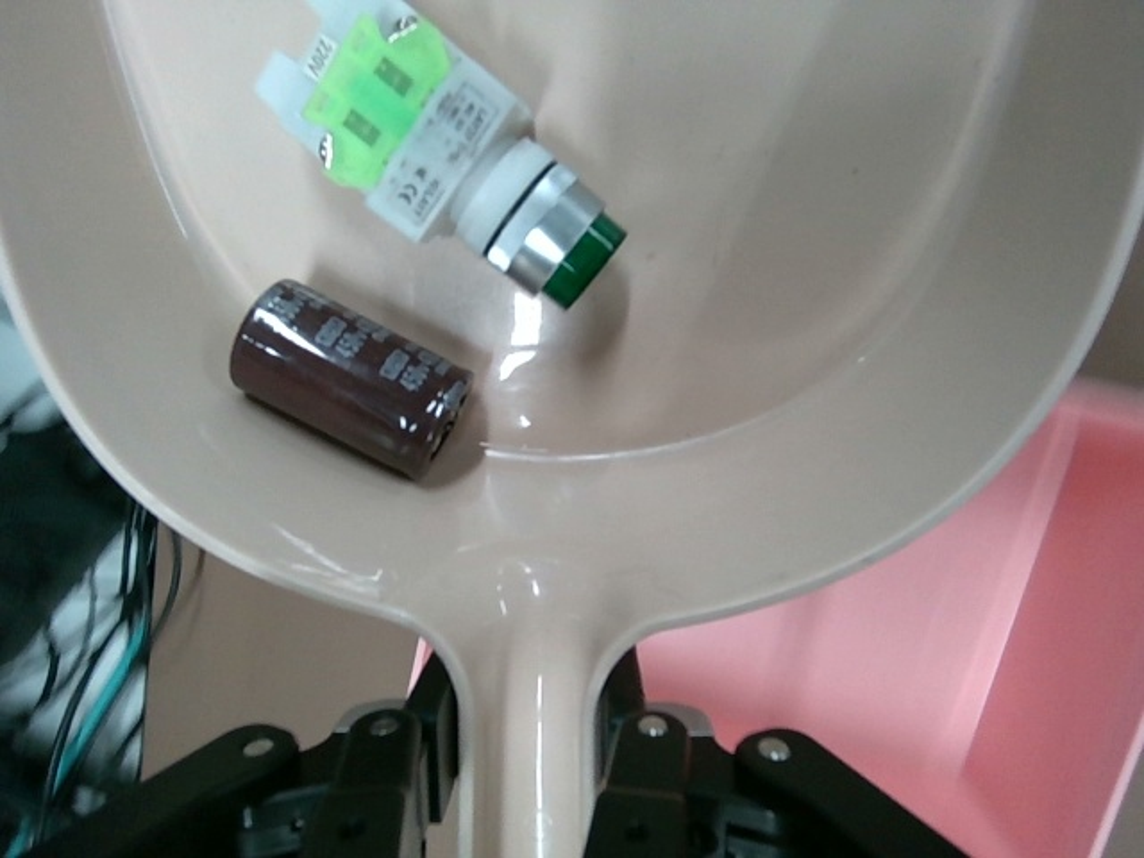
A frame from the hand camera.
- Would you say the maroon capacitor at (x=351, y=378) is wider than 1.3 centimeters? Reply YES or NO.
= YES
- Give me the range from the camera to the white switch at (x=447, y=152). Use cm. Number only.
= 16.5
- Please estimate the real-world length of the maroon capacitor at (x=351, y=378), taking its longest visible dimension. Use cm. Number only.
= 5.6
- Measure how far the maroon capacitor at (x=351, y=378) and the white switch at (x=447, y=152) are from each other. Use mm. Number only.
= 59
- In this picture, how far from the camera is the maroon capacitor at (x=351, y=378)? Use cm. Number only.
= 16.9
